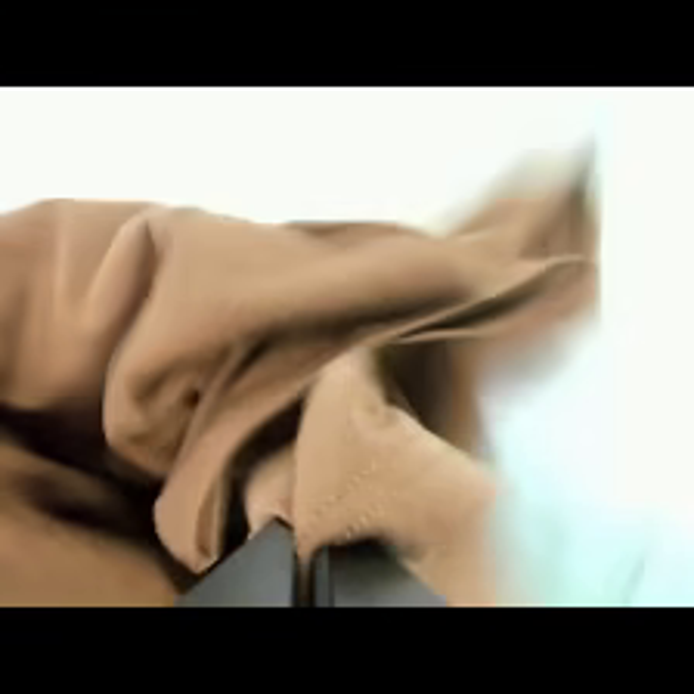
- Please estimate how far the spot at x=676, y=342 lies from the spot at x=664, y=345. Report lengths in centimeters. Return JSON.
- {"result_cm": 0.5}
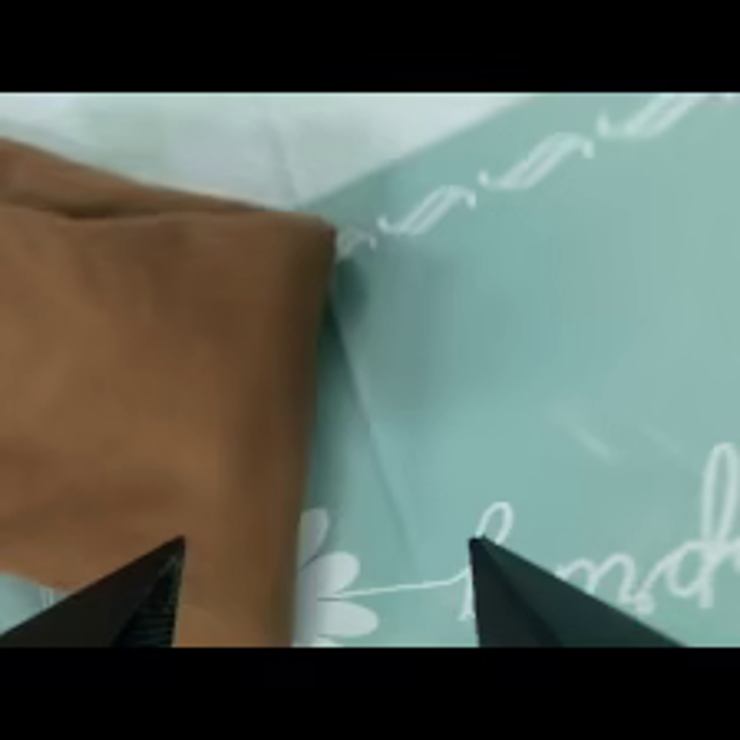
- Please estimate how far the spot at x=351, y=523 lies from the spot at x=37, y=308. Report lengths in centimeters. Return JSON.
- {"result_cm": 15.1}
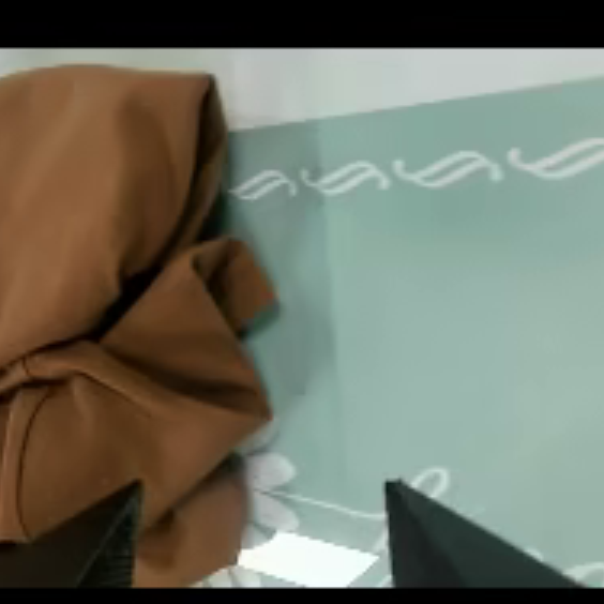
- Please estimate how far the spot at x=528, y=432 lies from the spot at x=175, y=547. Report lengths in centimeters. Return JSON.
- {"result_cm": 13.4}
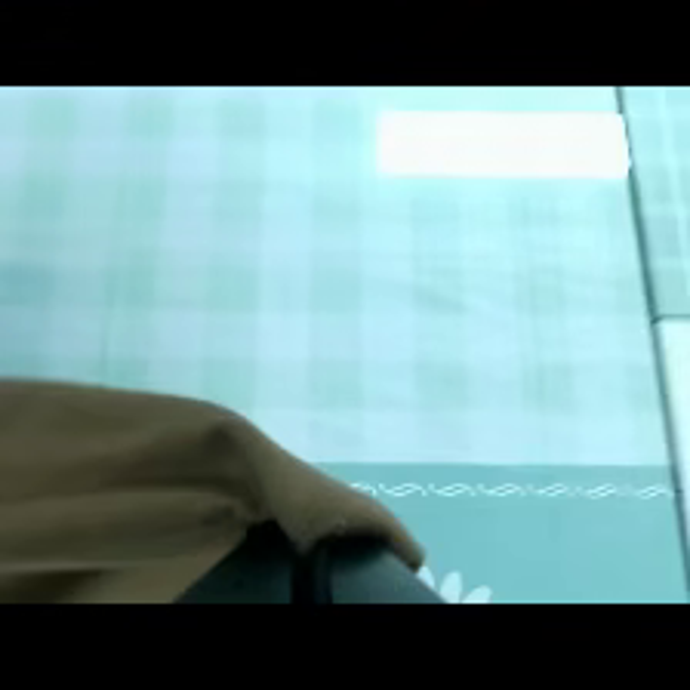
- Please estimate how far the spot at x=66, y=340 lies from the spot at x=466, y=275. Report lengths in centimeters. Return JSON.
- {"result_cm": 32.8}
